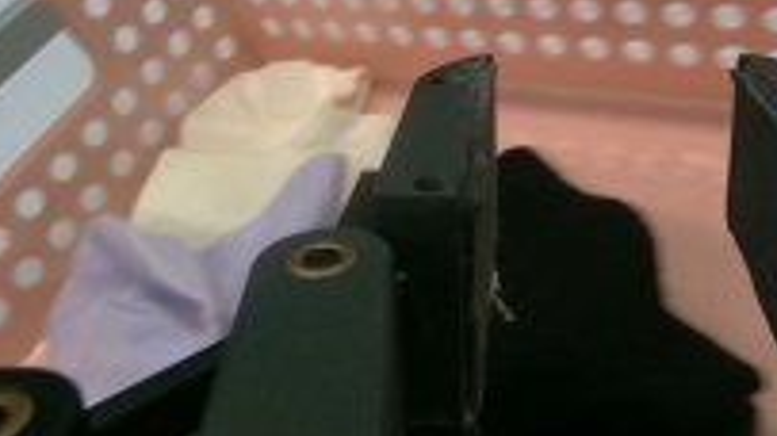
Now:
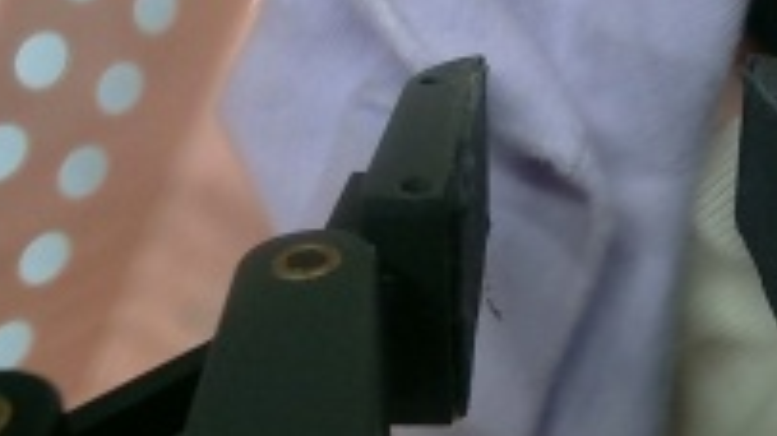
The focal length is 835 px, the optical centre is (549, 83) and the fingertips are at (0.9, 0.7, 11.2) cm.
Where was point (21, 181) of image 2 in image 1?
out of view
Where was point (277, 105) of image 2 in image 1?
[77, 325]
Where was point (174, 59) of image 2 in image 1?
[30, 305]
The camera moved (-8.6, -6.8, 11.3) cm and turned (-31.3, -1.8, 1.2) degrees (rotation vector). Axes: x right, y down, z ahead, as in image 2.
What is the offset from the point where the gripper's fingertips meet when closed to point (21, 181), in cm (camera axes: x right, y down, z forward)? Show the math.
Match in image 1: out of view, so can't triangulate
Depth ~ 12.6 cm
Right of the camera = (x - centre x) * depth / focal length = (21 - 549) * 12.6 / 835 = -8.0 cm
Down from the camera = (y - centre y) * depth / focal length = (181 - 83) * 12.6 / 835 = 1.5 cm
From the fingertips = (right, down, depth) - fingertips = (-8.0, 1.5, 12.6) - (0.9, 0.7, 11.2) = (-8.9, 0.8, 1.4) cm
Between the fingers? no
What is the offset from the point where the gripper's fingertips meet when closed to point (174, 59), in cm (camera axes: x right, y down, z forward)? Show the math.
Match in image 1: (30, 305)
Lens distortion: small
With the camera's turn undone = (30, 305) rotated by (31.3, 1.8, -1.2) degrees = (64, -152)
Disparity in y = -152 - 59 = -211 px
Pixels from centre = -152 - 83 = -235 px
Depth = (focal length * move down - pixels from centre * move ahead) / disparity = (835 * (-6.8) - (-235) * 11.3) / (-211) = (-5678 - (-2655.5)) / (-211) = -3022.5 / (-211) = 14.3 cm
Right of the camera = (x - centre x) * depth / focal length = (174 - 549) * 14.3 / 835 = -6.4 cm
Down from the camera = (y - centre y) * depth / focal length = (59 - 83) * 14.3 / 835 = -0.4 cm
From the fingertips = (right, down, depth) - fingertips = (-6.4, -0.4, 14.3) - (0.9, 0.7, 11.2) = (-7.3, -1.1, 3.1) cm
Between the fingers? no
